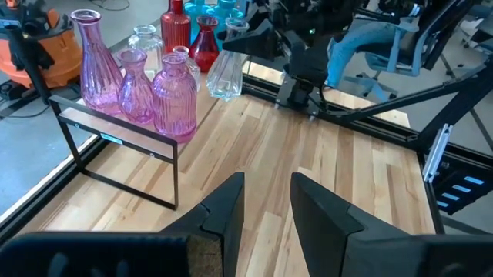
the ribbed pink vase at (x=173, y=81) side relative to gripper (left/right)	left
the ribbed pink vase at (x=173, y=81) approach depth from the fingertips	23.6 centimetres
